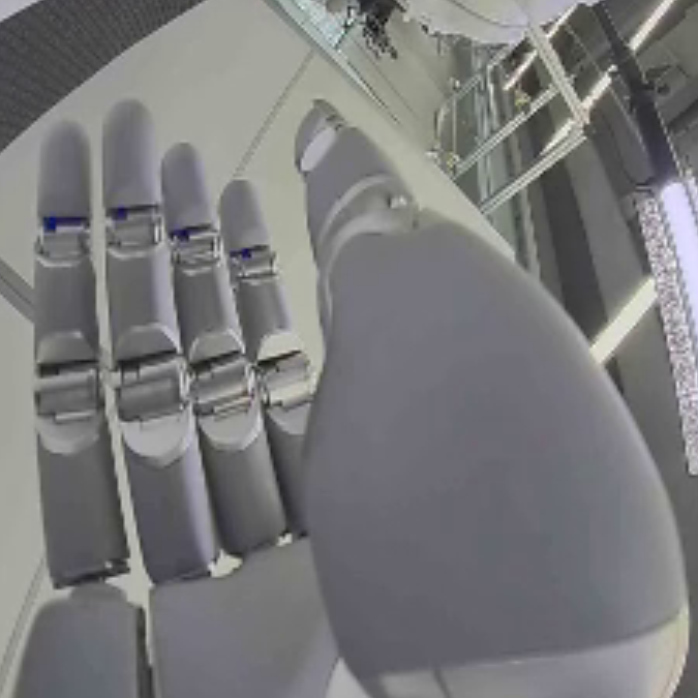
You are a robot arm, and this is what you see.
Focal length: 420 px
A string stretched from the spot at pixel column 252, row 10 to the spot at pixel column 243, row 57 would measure 15 cm.
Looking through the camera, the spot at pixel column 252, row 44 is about 120 cm away.
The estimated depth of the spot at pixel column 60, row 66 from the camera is 29 cm.
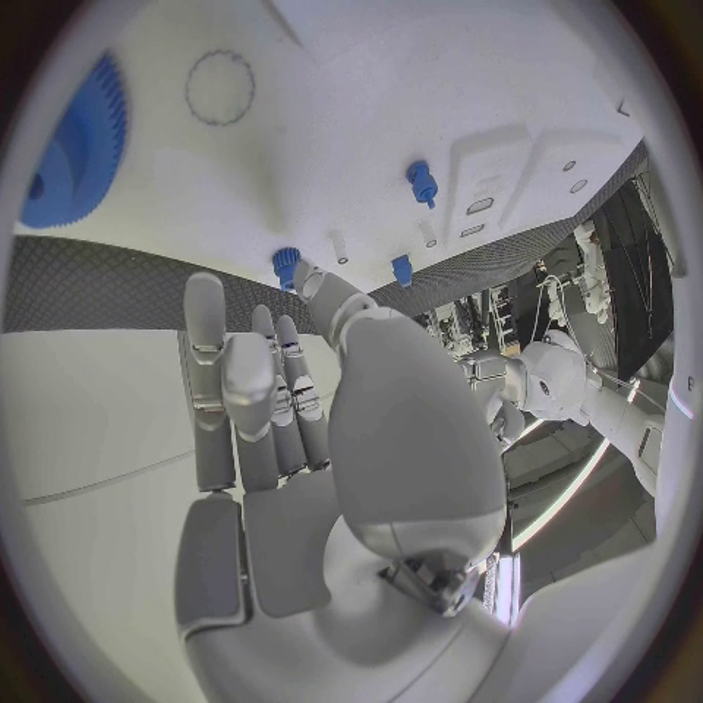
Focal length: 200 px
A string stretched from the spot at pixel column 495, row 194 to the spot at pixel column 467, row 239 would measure 7 cm.
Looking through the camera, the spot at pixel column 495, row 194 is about 11 cm away.
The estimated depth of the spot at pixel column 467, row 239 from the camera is 18 cm.
